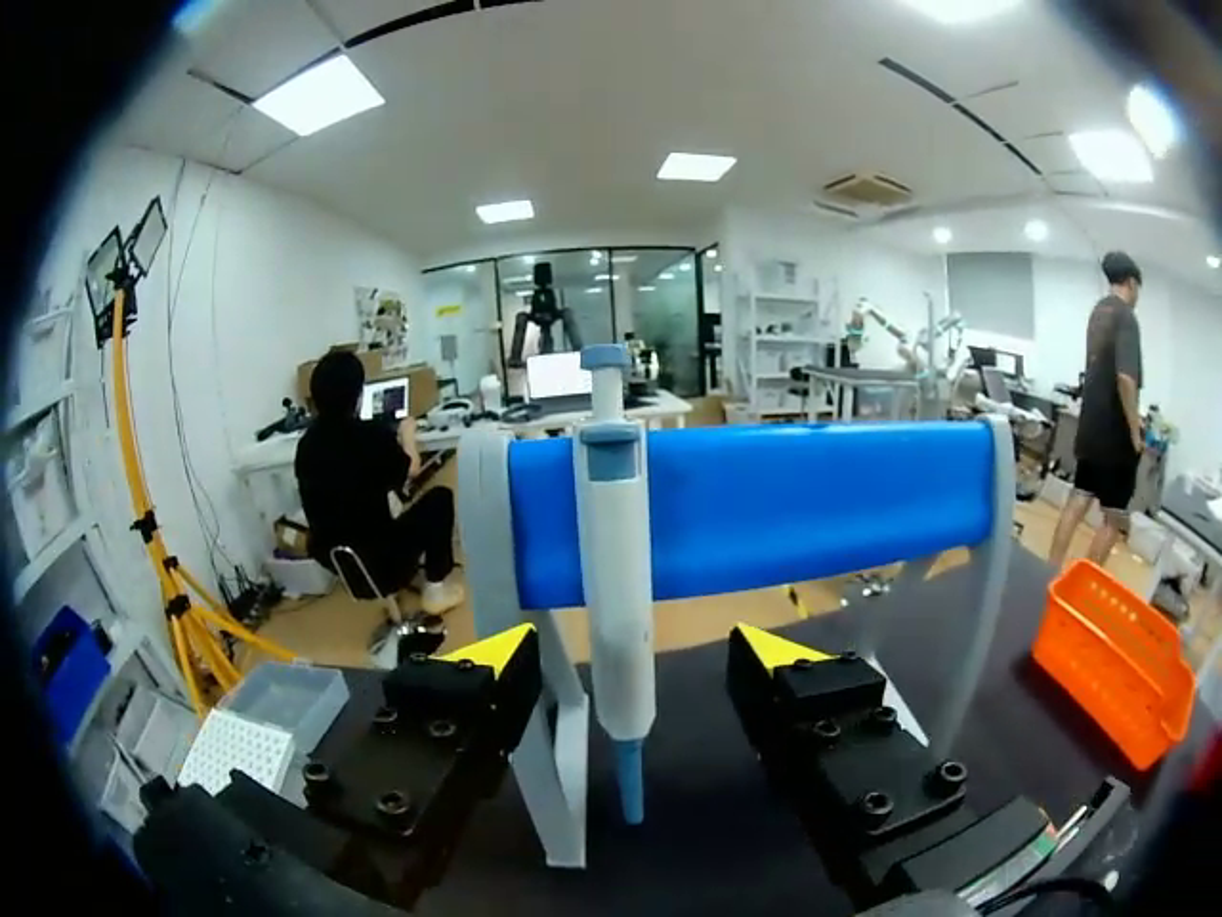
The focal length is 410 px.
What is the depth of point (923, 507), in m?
0.16
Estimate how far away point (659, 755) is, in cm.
27.5
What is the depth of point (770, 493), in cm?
15.9
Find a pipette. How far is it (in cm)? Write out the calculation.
Location: (615, 554)
Edges: (583, 585), (651, 582)
Span in the image = √((651 − 583)² + (585 − 582)²) = 68 px
Actual span ≈ 2.3 cm
Distance = focal length × actual span ÷ span in the image = 410 × 2.3 ÷ 68 = 13.9 cm
